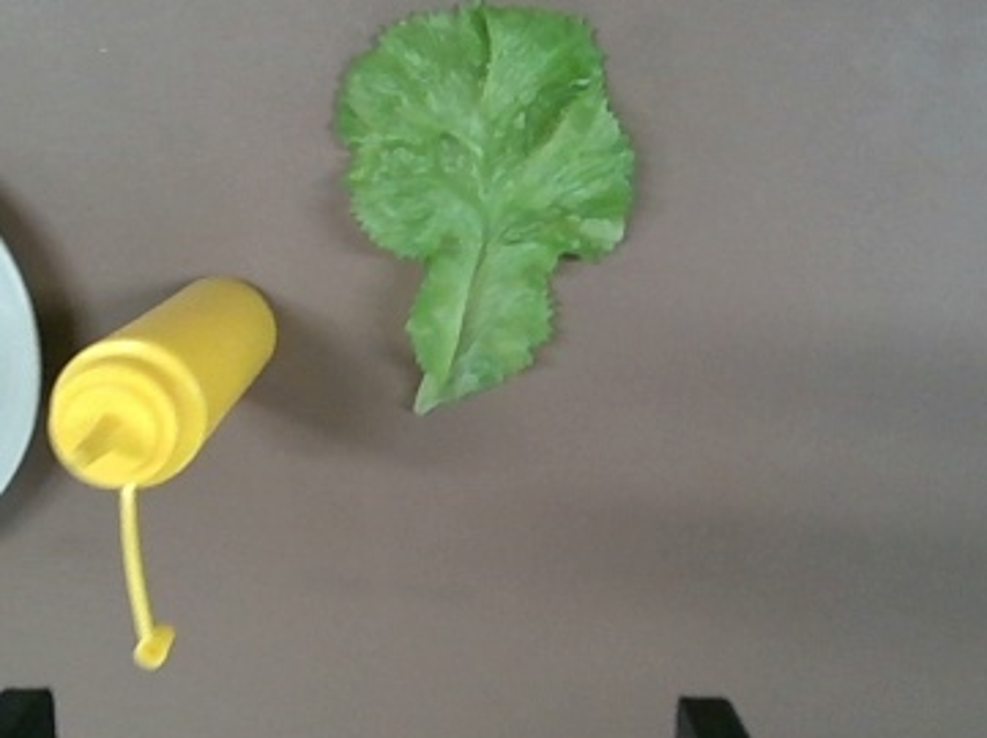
(1) Measuring x from the photo's centre, increasing to the right, is the yellow squeeze bottle at x=165, y=381's horizontal error negative or positive?
Solution: Negative
(2) To give the yellow squeeze bottle at x=165, y=381 more sideways clearance from the green lettuce leaf, which way should the yellow squeeze bottle at x=165, y=381 be slid in the image, right or left?
Solution: Left
(3) Suppose the image is mirrored top-to-bottom; is the green lettuce leaf then positioned higher in it than the yellow squeeze bottle at x=165, y=381?
Solution: No
(4) A horizontal line sweeps down the photo from the top edge. Which of the yellow squeeze bottle at x=165, y=381 or the green lettuce leaf does it touch first?
Solution: The green lettuce leaf
